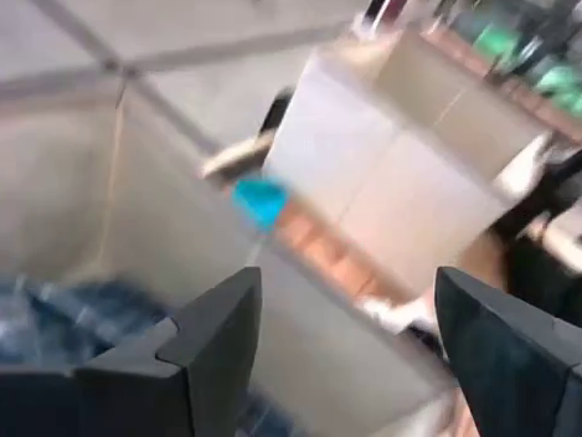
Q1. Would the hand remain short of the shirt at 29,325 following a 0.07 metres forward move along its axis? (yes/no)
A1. yes

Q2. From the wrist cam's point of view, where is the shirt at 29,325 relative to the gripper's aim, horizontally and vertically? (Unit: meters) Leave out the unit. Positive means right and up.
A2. (-0.184, -0.088)

